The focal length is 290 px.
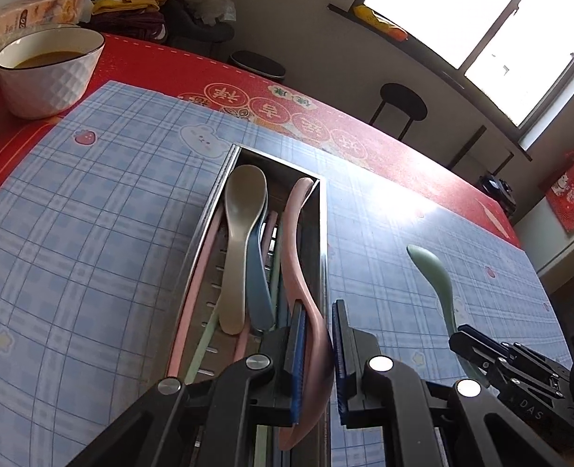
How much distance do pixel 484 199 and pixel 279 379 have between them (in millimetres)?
827

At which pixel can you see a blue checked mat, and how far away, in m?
[85,226], 0.183 m

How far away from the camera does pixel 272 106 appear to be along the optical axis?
439mm

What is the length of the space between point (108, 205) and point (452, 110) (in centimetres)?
152.7

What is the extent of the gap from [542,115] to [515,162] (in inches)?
15.99

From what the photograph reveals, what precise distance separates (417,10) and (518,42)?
676mm

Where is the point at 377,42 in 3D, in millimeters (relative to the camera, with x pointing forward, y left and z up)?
(996, -364, 821)

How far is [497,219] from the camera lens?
0.62 metres

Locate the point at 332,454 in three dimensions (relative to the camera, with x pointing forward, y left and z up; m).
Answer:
(0.151, -0.026, -0.148)

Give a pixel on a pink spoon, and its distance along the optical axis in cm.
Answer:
(304, 296), 12.4 cm

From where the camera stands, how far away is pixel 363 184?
0.39 m

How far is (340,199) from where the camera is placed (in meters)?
0.34

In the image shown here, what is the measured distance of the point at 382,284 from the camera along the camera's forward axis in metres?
0.28

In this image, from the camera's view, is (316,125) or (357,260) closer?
(357,260)

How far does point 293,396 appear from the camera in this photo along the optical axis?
73 mm

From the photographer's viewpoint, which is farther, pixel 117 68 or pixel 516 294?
pixel 516 294

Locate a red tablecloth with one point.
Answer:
(146, 61)

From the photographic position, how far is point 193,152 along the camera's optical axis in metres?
0.29

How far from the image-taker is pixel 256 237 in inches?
8.66

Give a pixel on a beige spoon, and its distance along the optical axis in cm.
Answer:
[243, 231], 22.0 cm

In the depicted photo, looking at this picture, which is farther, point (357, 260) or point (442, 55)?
point (442, 55)

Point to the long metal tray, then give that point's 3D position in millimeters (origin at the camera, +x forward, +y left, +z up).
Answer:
(320,259), at (208, -24, -19)

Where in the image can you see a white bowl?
[50,71]
